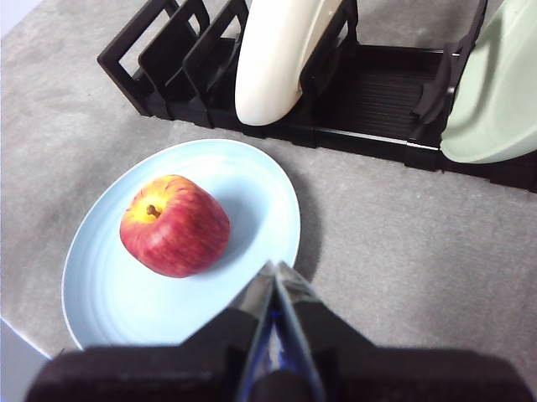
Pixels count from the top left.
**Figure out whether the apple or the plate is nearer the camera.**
the apple

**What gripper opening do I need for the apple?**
75 millimetres

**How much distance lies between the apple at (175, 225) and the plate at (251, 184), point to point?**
94 millimetres

